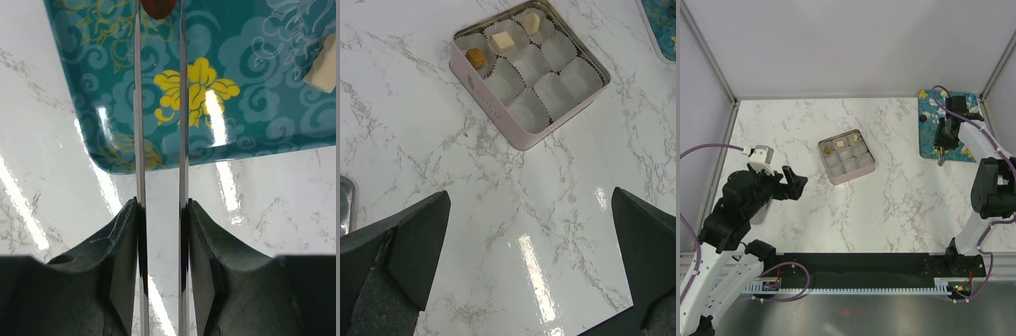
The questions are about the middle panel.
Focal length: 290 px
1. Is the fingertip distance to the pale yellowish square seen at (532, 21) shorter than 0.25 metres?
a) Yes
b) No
b
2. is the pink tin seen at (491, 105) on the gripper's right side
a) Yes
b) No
b
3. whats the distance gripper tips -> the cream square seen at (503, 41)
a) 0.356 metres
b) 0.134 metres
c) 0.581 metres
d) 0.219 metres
a
